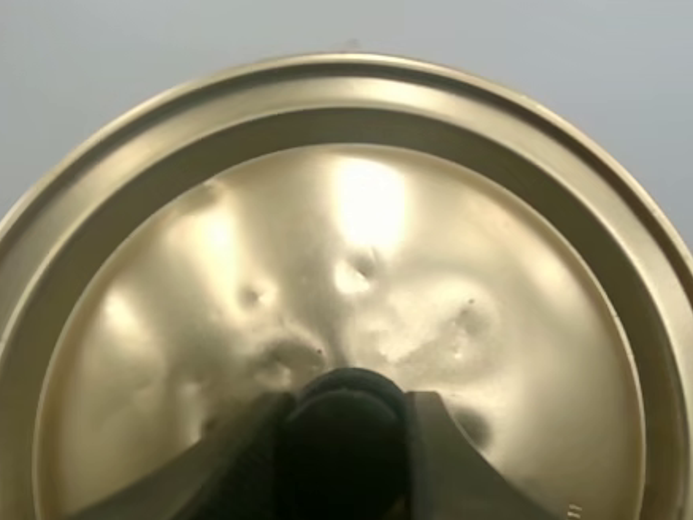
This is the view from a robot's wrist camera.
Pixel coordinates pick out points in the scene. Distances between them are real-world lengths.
Judging from the image, how far is pixel <541, 29> from pixel <2, 67>? No need to be exact. -> 30 centimetres
Is distance camera to pixel <546, 54> smaller than 40 centimetres? -> yes
Give me the range from the camera to pixel <124, 42>. No need to be exact. -> 36 centimetres
Report the depth value at pixel <29, 0>. No need to be exact. -> 37 centimetres
